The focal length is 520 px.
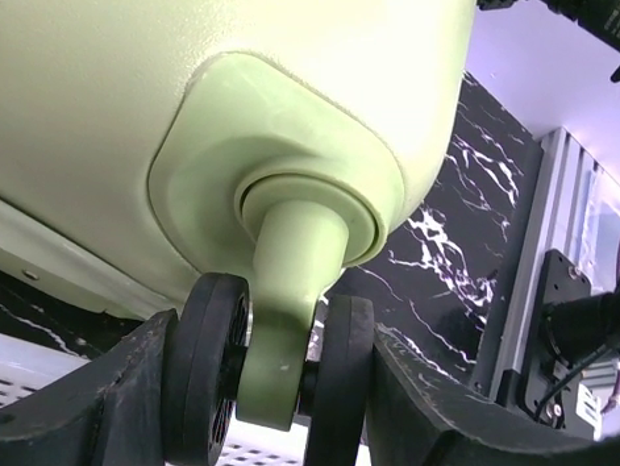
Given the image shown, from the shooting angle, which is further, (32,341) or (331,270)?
(32,341)

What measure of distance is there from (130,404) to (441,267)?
0.428 meters

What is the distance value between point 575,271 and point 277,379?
564 millimetres

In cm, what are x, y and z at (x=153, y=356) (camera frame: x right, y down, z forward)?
(-3.4, 2.7, 10.8)

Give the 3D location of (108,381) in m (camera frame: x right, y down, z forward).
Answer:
(-0.036, 0.027, 0.089)

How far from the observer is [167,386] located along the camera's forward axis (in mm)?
111

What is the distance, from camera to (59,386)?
0.282ft

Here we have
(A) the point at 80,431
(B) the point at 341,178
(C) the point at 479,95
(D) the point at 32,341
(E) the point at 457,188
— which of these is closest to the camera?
(A) the point at 80,431

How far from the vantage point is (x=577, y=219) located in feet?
2.125

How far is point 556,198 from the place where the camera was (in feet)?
2.102

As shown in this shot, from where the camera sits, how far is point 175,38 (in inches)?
5.11

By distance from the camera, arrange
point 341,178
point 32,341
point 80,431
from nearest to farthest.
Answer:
point 80,431 < point 341,178 < point 32,341

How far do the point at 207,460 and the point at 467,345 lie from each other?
0.395 m

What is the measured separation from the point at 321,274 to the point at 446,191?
16.96 inches

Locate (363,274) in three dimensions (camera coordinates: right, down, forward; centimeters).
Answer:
(4.5, 3.5, 43.4)

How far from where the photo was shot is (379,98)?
0.453 ft

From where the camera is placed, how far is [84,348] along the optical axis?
29.6 cm

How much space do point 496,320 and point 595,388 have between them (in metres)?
0.140

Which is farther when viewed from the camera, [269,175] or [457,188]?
[457,188]

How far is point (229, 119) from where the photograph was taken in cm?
13.4

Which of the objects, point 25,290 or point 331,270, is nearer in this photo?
point 331,270

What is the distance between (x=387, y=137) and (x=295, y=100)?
2.7cm

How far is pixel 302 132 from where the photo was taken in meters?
0.133
